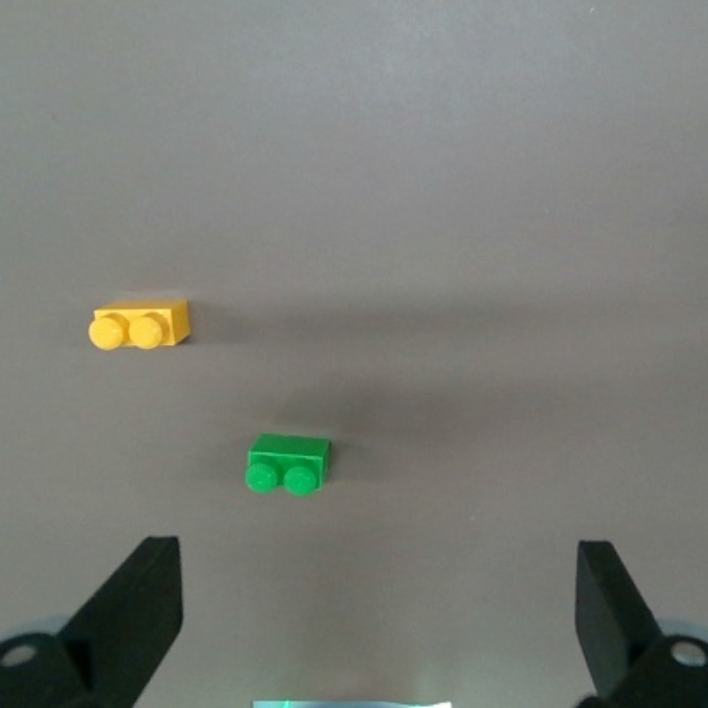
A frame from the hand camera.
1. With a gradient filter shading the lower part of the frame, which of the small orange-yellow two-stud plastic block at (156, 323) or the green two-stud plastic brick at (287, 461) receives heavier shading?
the green two-stud plastic brick
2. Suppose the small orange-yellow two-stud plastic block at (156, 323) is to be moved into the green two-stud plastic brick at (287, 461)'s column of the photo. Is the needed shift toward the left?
no
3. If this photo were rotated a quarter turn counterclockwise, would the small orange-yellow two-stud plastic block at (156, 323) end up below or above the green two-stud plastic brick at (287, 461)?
below
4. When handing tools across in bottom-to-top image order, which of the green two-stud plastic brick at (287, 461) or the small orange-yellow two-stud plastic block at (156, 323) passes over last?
the small orange-yellow two-stud plastic block
